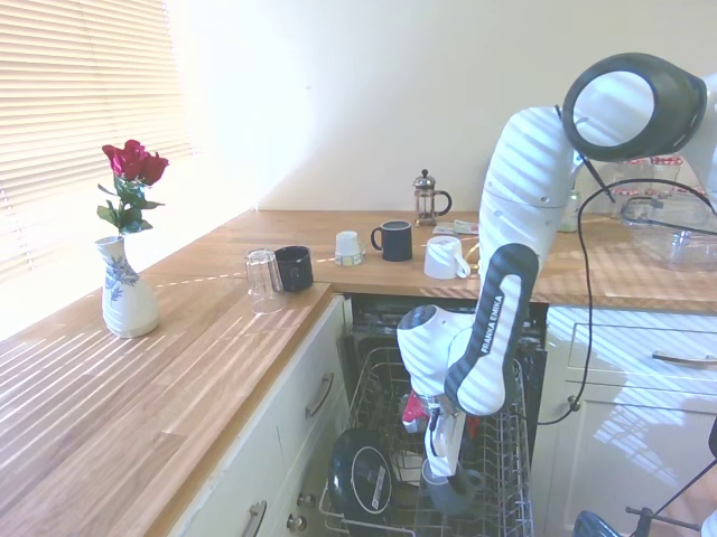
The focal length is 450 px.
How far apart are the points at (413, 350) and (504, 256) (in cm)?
22.6
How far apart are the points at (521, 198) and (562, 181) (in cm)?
5.2
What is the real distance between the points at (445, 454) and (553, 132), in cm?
49.6
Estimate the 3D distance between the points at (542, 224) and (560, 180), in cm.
5.6
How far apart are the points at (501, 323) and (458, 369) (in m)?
0.09
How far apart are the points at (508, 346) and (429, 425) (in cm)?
21.1
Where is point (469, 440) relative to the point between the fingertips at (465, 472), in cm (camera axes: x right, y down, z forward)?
1.3, -5.3, 2.0
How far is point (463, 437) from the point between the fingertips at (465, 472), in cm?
6.1
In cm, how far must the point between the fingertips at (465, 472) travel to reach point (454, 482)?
6.3
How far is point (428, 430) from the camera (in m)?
0.70
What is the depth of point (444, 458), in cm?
70.2
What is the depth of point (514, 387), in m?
0.60
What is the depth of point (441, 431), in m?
0.71
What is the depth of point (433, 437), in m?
0.70
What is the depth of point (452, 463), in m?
0.72
